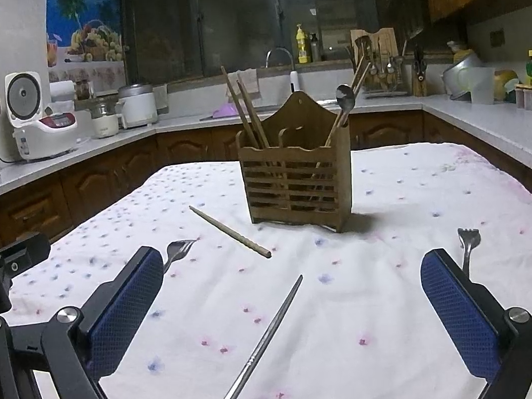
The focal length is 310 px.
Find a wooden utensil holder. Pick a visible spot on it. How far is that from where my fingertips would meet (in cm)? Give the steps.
Where the fingertips would meet: at (291, 245), depth ~ 12.9 cm
Wooden utensil holder: at (302, 185), depth ~ 41.5 cm
Ahead = object depth - fingertip depth = 41.5 - 12.9 = 28.6 cm
Right of the fingertips ~ 1.6 cm
Down from the fingertips ~ -0.2 cm
Total distance = sqrt(ahead**2 + right**2 + down**2) = sqrt(28.6**2 + 1.6**2 + (-0.2)**2) = 28.6 cm
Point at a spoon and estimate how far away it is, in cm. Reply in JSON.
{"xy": [178, 249], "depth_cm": 38.8}
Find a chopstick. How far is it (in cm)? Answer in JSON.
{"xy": [262, 251], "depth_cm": 37.2}
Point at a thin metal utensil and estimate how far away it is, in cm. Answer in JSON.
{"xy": [248, 369], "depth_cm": 19.8}
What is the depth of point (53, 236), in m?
0.92
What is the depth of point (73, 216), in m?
1.04
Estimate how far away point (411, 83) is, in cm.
175.3
